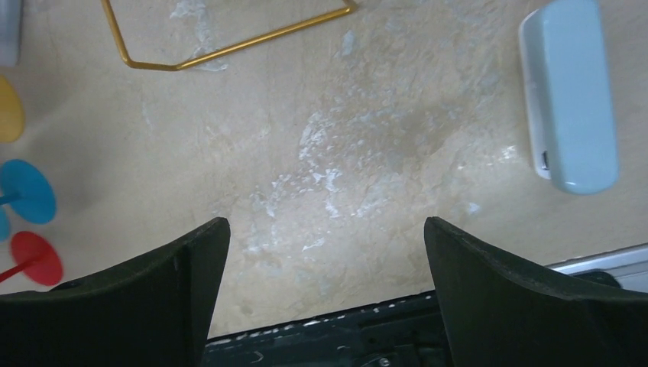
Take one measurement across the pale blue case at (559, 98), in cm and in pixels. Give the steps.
Physical span ≈ 4.9 cm
Edges: (526, 102), (609, 93)
Span in the image = √((609 - 526)² + (102 - 93)²) = 83 px
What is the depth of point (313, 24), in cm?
23.1
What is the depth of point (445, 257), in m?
0.124
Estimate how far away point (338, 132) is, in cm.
25.3
